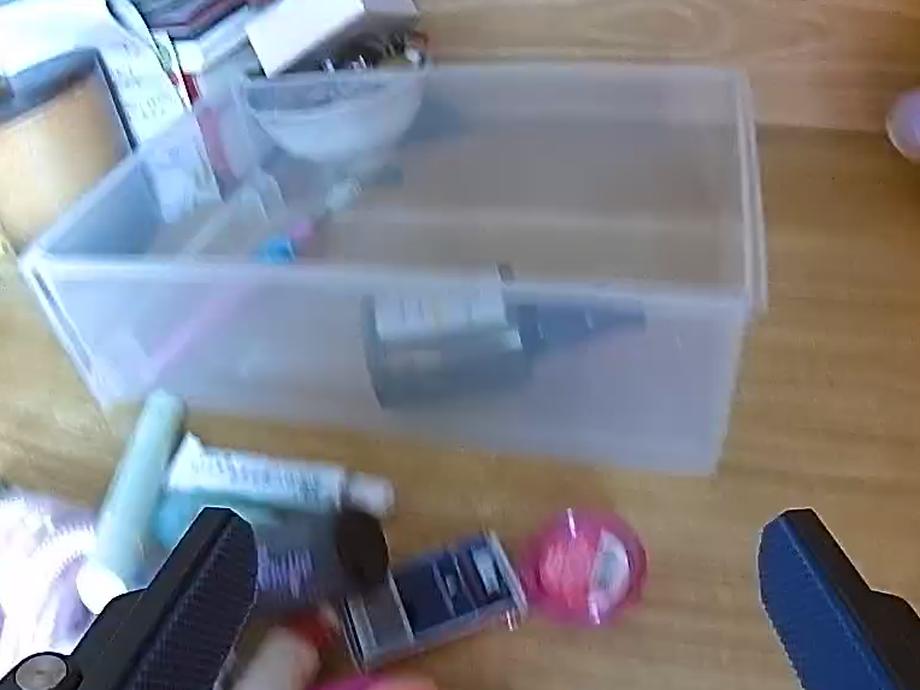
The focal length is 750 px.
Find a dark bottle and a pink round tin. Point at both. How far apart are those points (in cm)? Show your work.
Dark bottle: pixel (469, 323), depth ≈ 20.6 cm
Pink round tin: pixel (589, 564), depth ≈ 19.7 cm
Gap across the image ≈ 7.4 cm
Depth gap = 20.6 - 19.7 = 0.9 cm
Total distance = sqrt(gap across the image^2 + depth gap^2) = sqrt(7.4^2 + 0.9^2) = 7.5 cm
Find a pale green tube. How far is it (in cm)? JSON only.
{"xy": [139, 479], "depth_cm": 22.6}
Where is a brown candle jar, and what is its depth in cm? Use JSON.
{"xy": [35, 143], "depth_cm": 30.7}
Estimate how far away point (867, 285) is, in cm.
28.7
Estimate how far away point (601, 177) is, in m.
0.339
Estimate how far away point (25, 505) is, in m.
0.232
